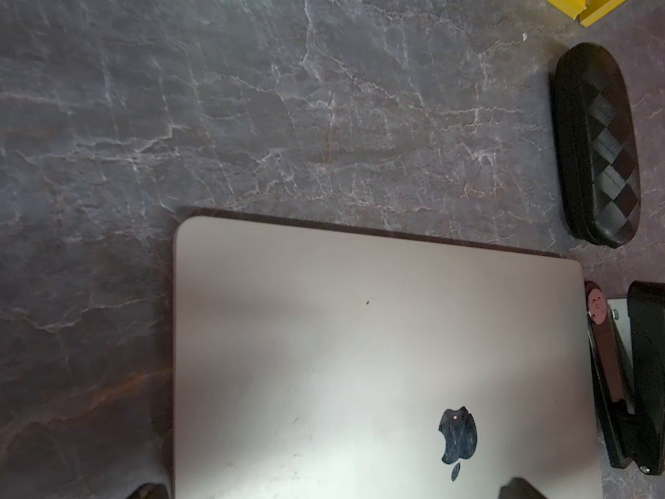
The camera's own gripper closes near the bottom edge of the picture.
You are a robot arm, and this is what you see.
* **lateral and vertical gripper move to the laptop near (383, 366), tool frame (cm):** right by 2.7, then down by 2.4
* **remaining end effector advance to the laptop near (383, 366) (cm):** 8.8
